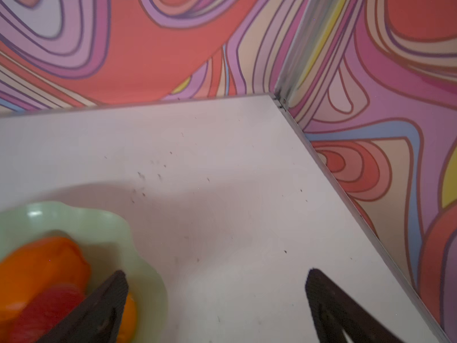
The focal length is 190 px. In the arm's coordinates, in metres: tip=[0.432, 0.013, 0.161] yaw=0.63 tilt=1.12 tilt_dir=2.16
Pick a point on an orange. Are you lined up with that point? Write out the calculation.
Orange: pixel (48, 262)
Spot straight below the gripper: (199, 306)
Offset right in the image ≈ -0.127 m
Offset up in the image ≈ 0.022 m
Image right, in the arm's axes = (cos(yaw), sin(yaw)) = (cos(0.63), sin(0.63)) = (0.808, 0.589)
Image up, in the arm's axes = (-sin(yaw), cos(yaw)) = (-0.589, 0.808)
Move = offset right × image right + offset up × image up = -0.127 × (0.808, 0.589) + 0.022 × (-0.589, 0.808) = (-0.116, -0.057) m
Goal = tip + move = (0.432, 0.013) + (-0.116, -0.057) = (0.316, -0.044) m
Distance to move = √((-0.116)² + (-0.057)²) = 0.129 m
Lined up (within 0.02 m)? 0.129 ≥ 0.02, so no
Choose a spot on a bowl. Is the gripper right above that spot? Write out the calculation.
Bowl: pixel (102, 238)
Spot straight below the gripper: (199, 306)
Offset right in the image ≈ -0.101 m
Offset up in the image ≈ 0.049 m
Image right, in the arm's axes = (cos(yaw), sin(yaw)) = (cos(0.63), sin(0.63)) = (0.808, 0.589)
Image up, in the arm's axes = (-sin(yaw), cos(yaw)) = (-0.589, 0.808)
Move = offset right × image right + offset up × image up = -0.101 × (0.808, 0.589) + 0.049 × (-0.589, 0.808) = (-0.110, -0.020) m
Goal = tip + move = (0.432, 0.013) + (-0.110, -0.020) = (0.322, -0.007) m
Distance to move = √((-0.110)² + (-0.020)²) = 0.112 m
Lined up (within 0.02 m)? 0.112 ≥ 0.02, so no
